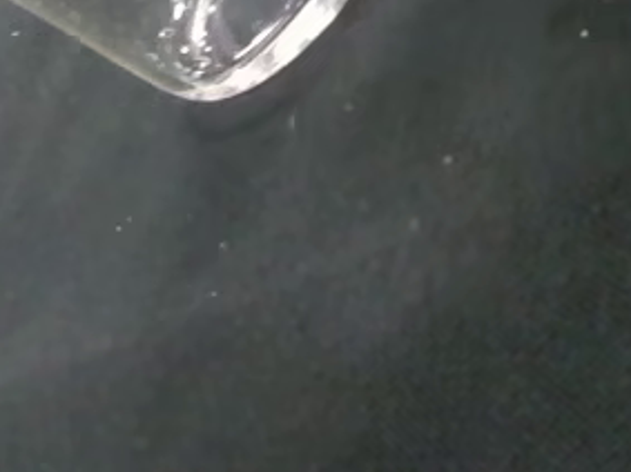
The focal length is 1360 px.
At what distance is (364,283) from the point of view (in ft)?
0.537

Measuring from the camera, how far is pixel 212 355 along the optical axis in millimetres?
184

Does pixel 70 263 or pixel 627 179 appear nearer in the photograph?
pixel 627 179

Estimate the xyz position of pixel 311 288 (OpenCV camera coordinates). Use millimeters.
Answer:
(-1, 7, 173)

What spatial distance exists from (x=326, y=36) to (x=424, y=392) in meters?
0.074

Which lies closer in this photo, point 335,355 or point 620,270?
point 620,270

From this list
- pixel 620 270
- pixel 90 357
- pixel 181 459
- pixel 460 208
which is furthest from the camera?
pixel 90 357

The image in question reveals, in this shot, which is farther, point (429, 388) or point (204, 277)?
point (204, 277)

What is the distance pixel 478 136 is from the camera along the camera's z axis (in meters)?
0.160

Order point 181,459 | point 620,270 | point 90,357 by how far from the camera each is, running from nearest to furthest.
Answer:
point 620,270 < point 181,459 < point 90,357

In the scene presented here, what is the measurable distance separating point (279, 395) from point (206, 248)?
4.0 centimetres

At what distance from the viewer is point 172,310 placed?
199mm

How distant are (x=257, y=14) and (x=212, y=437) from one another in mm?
67

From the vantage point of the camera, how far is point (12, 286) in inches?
10.04

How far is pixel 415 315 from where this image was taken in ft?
0.501

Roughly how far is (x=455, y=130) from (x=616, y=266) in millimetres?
38

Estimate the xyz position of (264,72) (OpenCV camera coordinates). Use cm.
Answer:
(-0.8, -2.5, 21.0)

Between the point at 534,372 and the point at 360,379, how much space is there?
0.027 meters

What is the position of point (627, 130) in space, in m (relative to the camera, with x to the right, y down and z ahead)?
(0.032, -0.011, 0.139)

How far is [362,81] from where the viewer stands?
0.615 ft

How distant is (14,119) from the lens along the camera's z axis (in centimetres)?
30.3

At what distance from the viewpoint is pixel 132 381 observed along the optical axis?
19.9 centimetres

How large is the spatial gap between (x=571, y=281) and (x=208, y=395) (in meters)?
0.062
